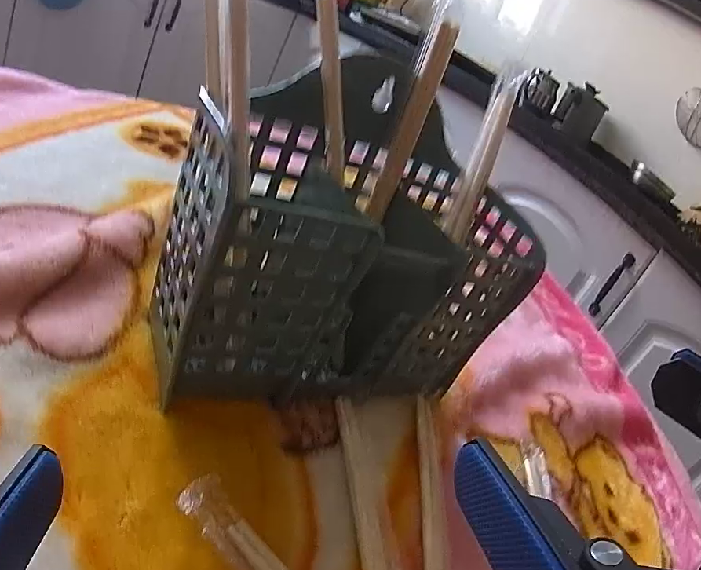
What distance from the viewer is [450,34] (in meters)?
0.22

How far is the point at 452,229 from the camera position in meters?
0.27

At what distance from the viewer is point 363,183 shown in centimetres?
25.2

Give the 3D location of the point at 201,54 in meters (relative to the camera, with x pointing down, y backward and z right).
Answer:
(-0.688, -1.264, -0.406)

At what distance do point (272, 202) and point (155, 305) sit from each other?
10.6 cm

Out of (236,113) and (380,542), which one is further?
(380,542)

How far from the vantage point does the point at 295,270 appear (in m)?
0.18

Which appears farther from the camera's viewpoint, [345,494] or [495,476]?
[345,494]

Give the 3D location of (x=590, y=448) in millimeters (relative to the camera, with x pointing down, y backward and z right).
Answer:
(126, -348, 204)

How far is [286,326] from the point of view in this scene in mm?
199

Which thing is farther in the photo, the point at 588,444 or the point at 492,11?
the point at 492,11

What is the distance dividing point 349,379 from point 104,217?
0.602ft

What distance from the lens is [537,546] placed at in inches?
2.90

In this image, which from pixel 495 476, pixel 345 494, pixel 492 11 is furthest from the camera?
pixel 492 11

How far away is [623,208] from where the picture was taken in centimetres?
71.3

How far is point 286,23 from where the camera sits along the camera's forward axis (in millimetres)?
1349

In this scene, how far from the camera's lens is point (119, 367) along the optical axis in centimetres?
20.1

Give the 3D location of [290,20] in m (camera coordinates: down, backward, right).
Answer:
(-0.827, -1.347, -0.150)

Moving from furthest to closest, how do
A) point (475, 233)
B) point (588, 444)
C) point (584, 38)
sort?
point (584, 38) → point (588, 444) → point (475, 233)

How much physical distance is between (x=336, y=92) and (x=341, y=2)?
167.1 cm

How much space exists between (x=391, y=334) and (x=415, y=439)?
0.07 metres

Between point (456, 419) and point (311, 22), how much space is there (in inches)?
53.55

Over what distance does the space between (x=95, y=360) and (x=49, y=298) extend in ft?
0.15
